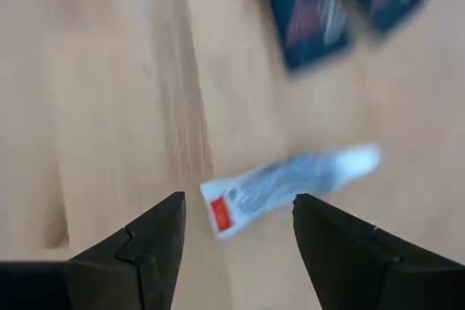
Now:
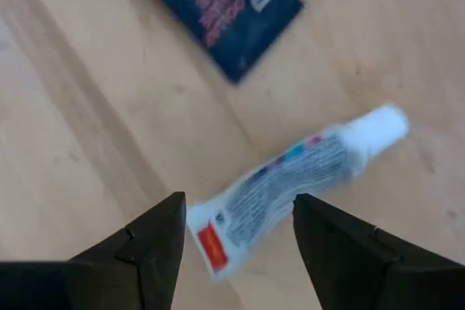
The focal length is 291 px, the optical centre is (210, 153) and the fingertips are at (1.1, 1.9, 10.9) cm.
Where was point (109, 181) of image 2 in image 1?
[167, 120]
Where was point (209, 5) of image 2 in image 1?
[298, 18]
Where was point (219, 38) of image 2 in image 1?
[296, 45]
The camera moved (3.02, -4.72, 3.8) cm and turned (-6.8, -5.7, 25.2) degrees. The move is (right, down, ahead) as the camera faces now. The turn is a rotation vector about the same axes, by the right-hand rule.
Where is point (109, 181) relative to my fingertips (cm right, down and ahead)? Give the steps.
In image 1: (167, 120)
Lens distortion: small
With the camera's turn undone = (167, 120) rotated by (6.8, 5.7, -25.2) degrees = (177, 102)
Parallax in y = 102 − 181 = -79 px
Pixels from centre = 102 − 153 = -51 px
Depth = (focal length × move down − pixels from centre × move ahead) / parallax = (291 × (-4.72) − (-51) × 3.8) / (-79) = (-1373.52 − (-193.8)) / (-79) = -1179.72 / (-79) = 14.9 cm
Right of the camera = (x − centre x) × depth / focal length = (109 − 210) × 14.9 / 291 = -5.2 cm
Down from the camera = (y − centre y) × depth / focal length = (181 − 153) × 14.9 / 291 = 1.4 cm
Offset = (right, down, depth) − fingertips = (-5.2, 1.4, 14.9) − (1.1, 1.9, 10.9) = (-6.3, -0.5, 4.0) cm
Between the fingers? no
